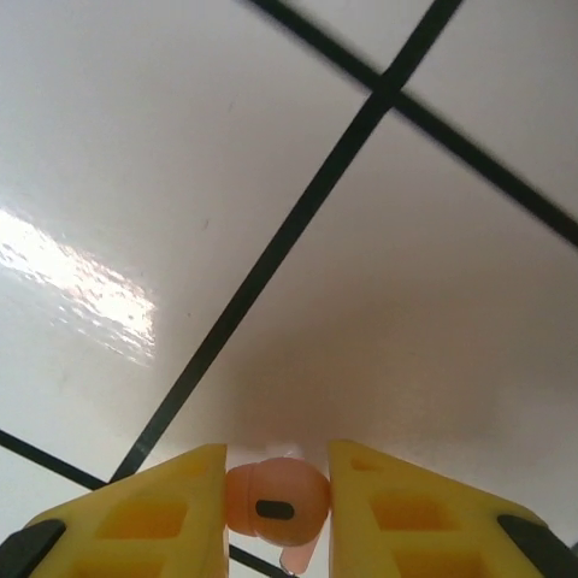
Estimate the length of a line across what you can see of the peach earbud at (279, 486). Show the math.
Real span ≈ 1.5 cm
Edge pixels: (260, 537), (291, 457)
Span in pixels = √((291 - 260)² + (537 - 457)²) = 86 px
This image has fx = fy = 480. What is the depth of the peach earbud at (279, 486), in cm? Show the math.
Distance from the camera = focal length × real span / span in pixels = 480 × 1.5 / 86 = 8.4 cm
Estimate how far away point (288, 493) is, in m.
0.082
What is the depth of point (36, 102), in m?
0.079
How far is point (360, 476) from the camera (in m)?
0.074
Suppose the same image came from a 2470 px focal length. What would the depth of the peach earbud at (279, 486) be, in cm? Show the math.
Distance from the camera = focal length × real span / span in pixels = 2470 × 1.5 / 86 = 43.1 cm
